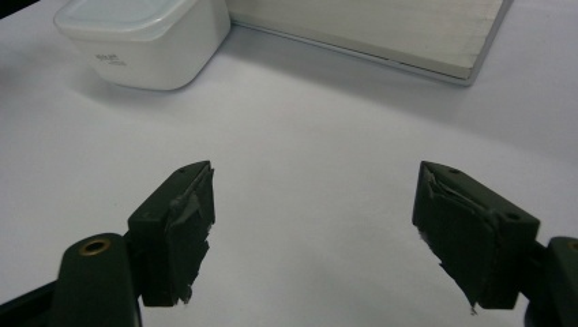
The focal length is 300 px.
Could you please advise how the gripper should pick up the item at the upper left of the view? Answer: Please grip it gently by opposite sides of its body, below the lid, and keep it level while lifting.
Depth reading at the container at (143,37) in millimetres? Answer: about 211 mm
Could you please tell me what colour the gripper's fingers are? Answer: The gripper's fingers are black.
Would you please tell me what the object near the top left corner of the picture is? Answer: It is a white container with a lid.
